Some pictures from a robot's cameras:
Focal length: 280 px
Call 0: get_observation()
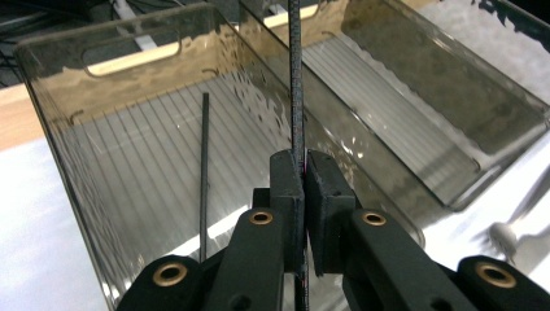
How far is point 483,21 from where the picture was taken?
384 millimetres
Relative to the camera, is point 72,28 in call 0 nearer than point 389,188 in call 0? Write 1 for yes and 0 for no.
0
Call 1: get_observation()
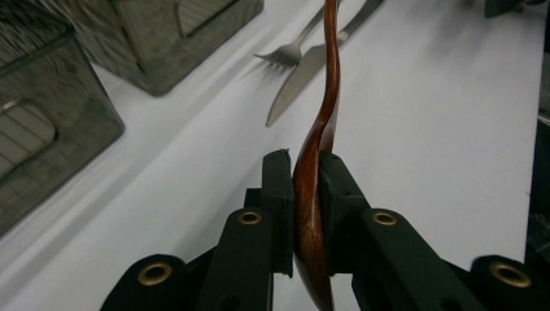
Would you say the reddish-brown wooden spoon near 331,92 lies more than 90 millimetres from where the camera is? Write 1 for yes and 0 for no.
1
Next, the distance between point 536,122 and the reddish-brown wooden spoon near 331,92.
225 millimetres
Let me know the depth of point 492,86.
252 millimetres
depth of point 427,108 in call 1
232 millimetres
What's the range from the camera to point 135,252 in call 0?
206 millimetres
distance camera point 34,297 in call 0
185 millimetres
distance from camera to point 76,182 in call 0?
159 millimetres
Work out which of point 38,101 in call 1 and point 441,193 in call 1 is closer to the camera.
point 38,101 in call 1
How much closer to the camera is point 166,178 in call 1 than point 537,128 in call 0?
59 millimetres
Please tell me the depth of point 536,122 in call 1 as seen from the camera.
234 millimetres
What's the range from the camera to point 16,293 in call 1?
144 millimetres
